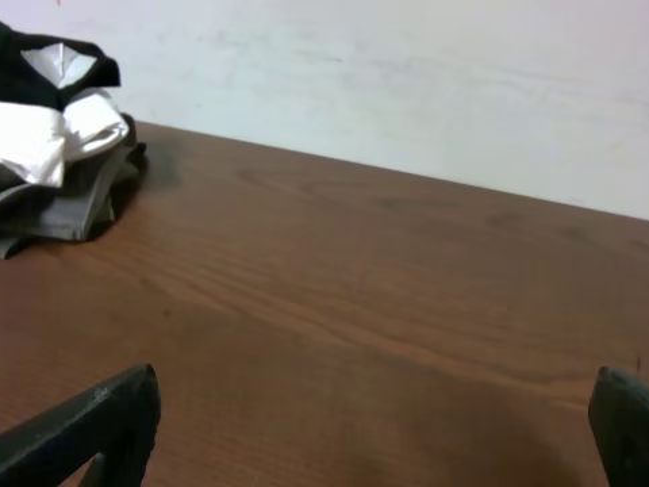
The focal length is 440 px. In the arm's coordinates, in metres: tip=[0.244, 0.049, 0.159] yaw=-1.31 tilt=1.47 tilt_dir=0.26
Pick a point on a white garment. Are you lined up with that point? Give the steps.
White garment: at (30, 137)
Going straight down, the gripper lands: below the picture
Offset right in the picture ≈ -0.301 m
Offset up in the picture ≈ 0.307 m
Picture right, in the arm's axes = (cos(yaw), sin(yaw)) = (cos(-1.31), sin(-1.31)) = (0.258, -0.966)
Picture up, in the arm's axes = (-sin(yaw), cos(yaw)) = (0.966, 0.258)
Move = offset right * picture right + offset up * picture up = -0.301 * (0.258, -0.966) + 0.307 * (0.966, 0.258) = (0.219, 0.370) m
Target = tip + move = (0.244, 0.049) + (0.219, 0.370) = (0.463, 0.419) m
Length of the move = sqrt(0.219^2 + 0.370^2) = 0.430 m
Lined up (within 0.02 m)? 0.430 >= 0.02, so no
